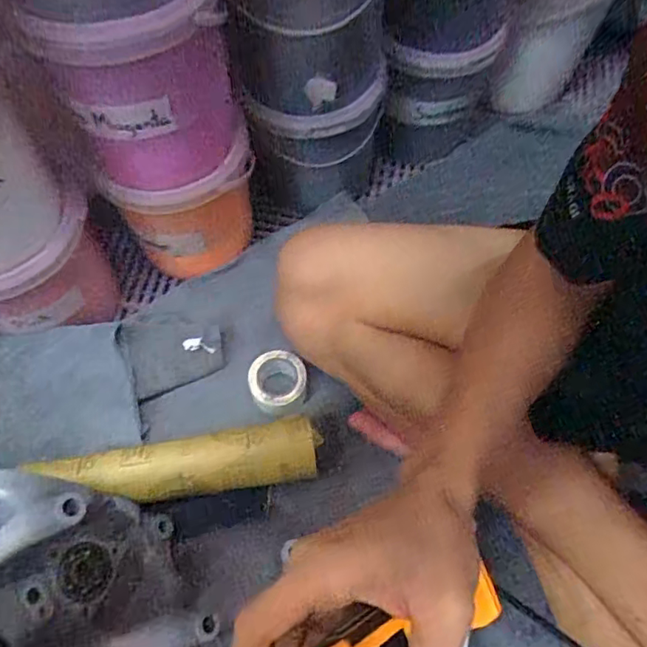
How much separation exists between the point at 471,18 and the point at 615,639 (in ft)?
1.883

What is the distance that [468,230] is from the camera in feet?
1.780

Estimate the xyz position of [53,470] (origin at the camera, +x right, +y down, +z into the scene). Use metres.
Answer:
(-0.243, 0.132, 0.517)

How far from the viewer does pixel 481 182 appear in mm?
850

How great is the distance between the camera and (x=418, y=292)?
51.1 cm

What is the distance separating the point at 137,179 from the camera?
1.661 ft

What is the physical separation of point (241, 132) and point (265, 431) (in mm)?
295

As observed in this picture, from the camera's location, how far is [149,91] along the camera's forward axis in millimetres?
432

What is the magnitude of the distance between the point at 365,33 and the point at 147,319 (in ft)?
1.211

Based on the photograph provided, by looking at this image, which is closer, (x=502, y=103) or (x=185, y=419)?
(x=185, y=419)

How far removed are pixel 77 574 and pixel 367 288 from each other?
351 mm

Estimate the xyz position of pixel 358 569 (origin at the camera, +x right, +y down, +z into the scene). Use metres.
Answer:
(0.016, 0.115, 0.270)

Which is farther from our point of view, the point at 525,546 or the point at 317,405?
the point at 317,405

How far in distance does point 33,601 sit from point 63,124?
38.3 cm

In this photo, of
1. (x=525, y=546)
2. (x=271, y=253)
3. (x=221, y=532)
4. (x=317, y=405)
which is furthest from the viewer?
(x=271, y=253)

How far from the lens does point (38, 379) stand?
1.841 ft

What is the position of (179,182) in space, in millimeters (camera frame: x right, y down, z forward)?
(-131, -127, 519)

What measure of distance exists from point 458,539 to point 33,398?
45.1 cm

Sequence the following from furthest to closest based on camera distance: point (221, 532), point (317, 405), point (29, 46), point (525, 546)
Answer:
point (317, 405) → point (221, 532) → point (525, 546) → point (29, 46)

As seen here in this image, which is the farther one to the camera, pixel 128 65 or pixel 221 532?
pixel 221 532

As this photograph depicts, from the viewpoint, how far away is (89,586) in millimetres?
493

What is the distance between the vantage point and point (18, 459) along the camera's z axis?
57.5 centimetres

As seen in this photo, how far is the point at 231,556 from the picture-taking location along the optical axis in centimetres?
54.3
